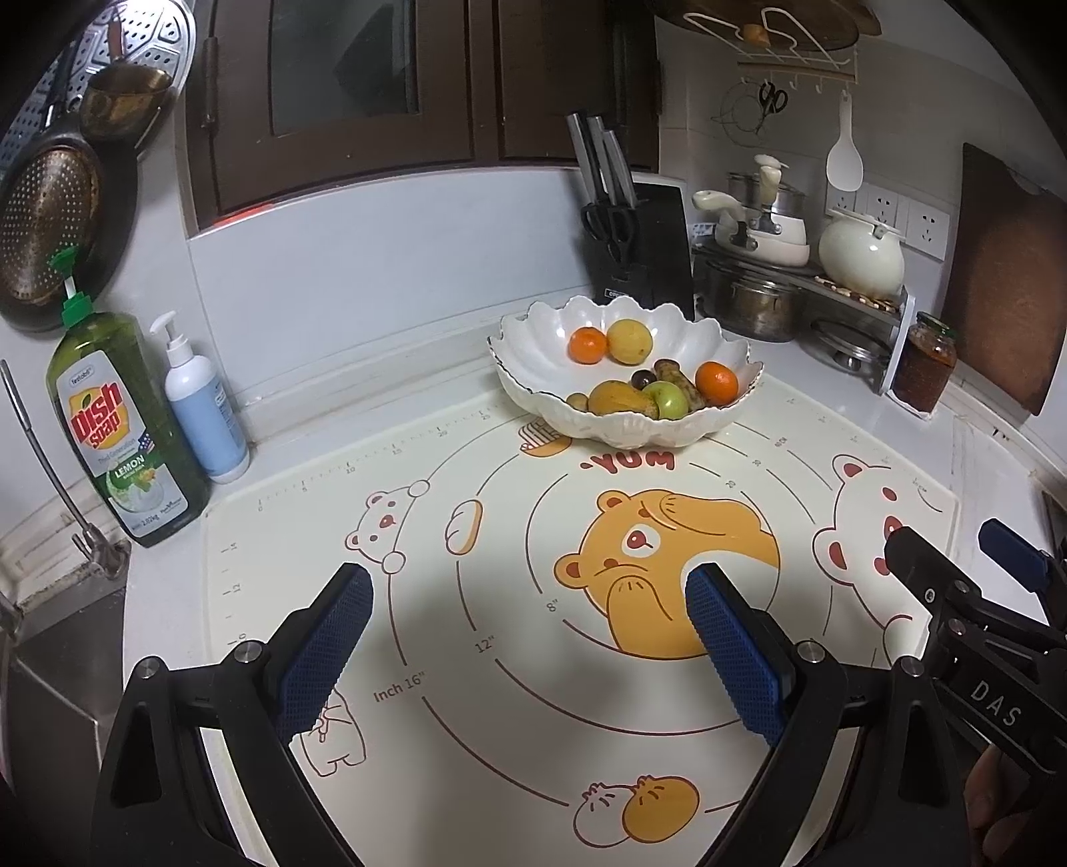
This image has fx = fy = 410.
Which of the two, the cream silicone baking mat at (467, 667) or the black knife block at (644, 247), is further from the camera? black knife block
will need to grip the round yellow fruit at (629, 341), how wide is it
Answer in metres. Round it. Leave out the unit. 0.05
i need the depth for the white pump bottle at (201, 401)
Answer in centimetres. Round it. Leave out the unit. 30
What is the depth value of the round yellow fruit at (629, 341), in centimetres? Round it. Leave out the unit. 46
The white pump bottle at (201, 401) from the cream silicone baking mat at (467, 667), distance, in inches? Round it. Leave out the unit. 13
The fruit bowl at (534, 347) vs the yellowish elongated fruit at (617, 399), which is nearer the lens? yellowish elongated fruit
